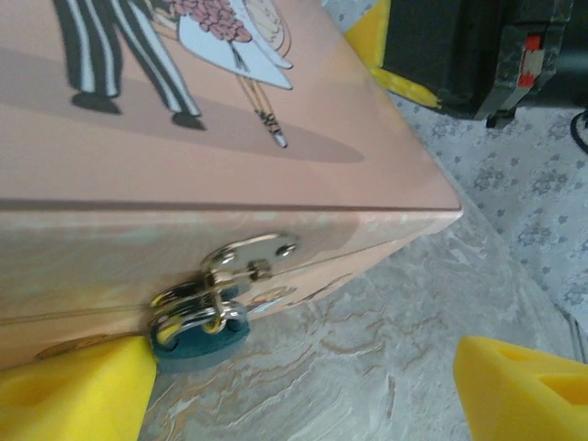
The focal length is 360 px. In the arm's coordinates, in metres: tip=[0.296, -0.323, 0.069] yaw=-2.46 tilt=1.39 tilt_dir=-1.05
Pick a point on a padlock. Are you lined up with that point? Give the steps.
Padlock: pixel (197, 343)
Where the gripper would land if lowered vertically: (198, 412)
Gap right in the picture ≈ -0.023 m
Gap up in the picture ≈ -0.001 m
Picture right, in the arm's axes = (cos(yaw), sin(yaw)) = (cos(-2.46), sin(-2.46)) = (-0.777, -0.630)
Picture up, in the arm's axes = (-sin(yaw), cos(yaw)) = (0.630, -0.777)
Move = gap right × picture right + gap up × picture up = -0.023 × (-0.777, -0.630) + (-0.001) × (0.630, -0.777) = (0.017, 0.015) m
Target = tip + move = (0.296, -0.323) + (0.017, 0.015) = (0.313, -0.308) m
Distance to move = √(0.017² + 0.015²) = 0.023 m
Lined up (within 0.02 m)? 0.023 ≥ 0.02, so no
